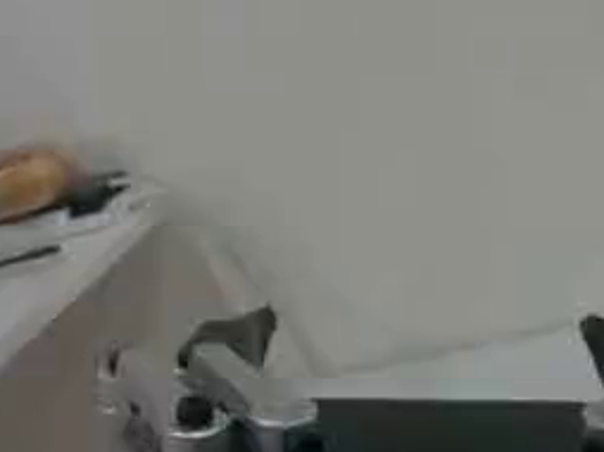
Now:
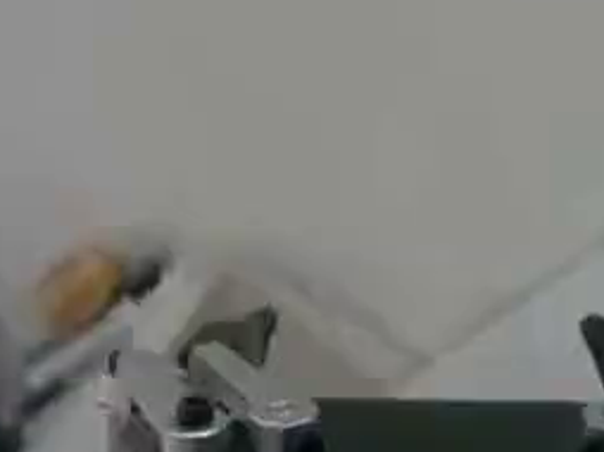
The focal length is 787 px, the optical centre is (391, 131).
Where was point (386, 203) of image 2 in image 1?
[346, 212]
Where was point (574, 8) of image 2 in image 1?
[593, 104]
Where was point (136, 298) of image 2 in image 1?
[76, 211]
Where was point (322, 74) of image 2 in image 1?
[334, 70]
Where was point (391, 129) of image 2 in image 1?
[378, 146]
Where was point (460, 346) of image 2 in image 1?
[361, 368]
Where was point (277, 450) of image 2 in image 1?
on the gripper
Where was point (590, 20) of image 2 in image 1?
out of view
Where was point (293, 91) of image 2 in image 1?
[300, 74]
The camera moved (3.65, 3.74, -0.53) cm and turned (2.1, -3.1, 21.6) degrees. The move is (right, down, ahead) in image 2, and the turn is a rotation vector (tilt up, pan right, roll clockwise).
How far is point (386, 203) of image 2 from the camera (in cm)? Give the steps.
Same point in image 1: (346, 212)
Lens distortion: small
Without the rotation = (346, 212) rotated by (-2.1, 3.1, -21.6) degrees = (426, 244)
Disparity in y = 244 - 203 = 41 px
Pixels from centre = 244 - 131 = 113 px
Depth = (focal length * move down - pixels from centre * move ahead) / disparity = (787 * 3.74 - 113 * (-0.53)) / 41 = (2943.38 - (-59.89)) / 41 = 3003.27 / 41 = 73.3 cm
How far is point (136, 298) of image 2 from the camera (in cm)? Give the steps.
Same point in image 1: (76, 211)
Lens distortion: small
Without the rotation = (76, 211) rotated by (-2.1, 3.1, -21.6) degrees = (177, 339)
Disparity in x = 177 - 136 = 41 px
Pixels from centre = 177 - 391 = -214 px
Depth = (focal length * move right - pixels from centre * move ahead) / disparity = (787 * 3.65 - (-214) * (-0.53)) / 41 = (2872.55 - 113.42) / 41 = 2759.13 / 41 = 67.3 cm
